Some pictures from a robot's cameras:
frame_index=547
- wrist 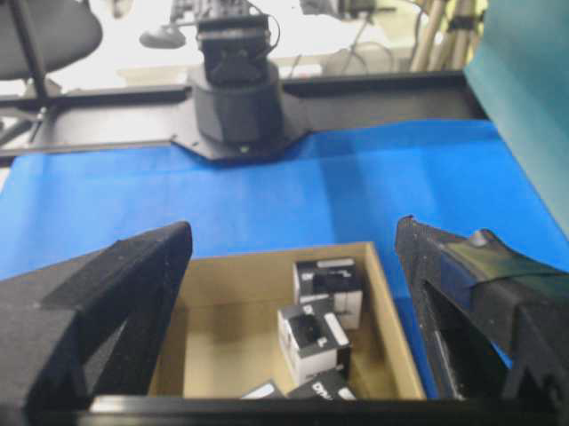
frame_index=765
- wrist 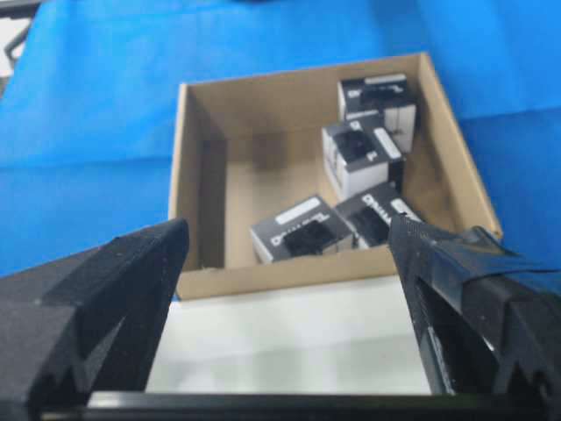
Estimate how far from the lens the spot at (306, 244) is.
0.395 m.

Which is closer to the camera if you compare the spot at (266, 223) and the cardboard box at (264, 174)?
The spot at (266, 223).

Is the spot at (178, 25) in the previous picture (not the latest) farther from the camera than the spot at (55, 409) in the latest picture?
Yes.

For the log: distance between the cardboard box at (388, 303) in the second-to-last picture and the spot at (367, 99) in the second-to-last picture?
0.502 m.

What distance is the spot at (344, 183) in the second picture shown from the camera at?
0.449 m.

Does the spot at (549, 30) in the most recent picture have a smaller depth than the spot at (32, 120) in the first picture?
Yes.

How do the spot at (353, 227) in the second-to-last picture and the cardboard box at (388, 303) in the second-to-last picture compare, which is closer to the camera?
The cardboard box at (388, 303) in the second-to-last picture.

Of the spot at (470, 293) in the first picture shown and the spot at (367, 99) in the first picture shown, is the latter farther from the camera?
Yes.

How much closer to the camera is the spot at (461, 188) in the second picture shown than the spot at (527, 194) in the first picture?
0.301 m.

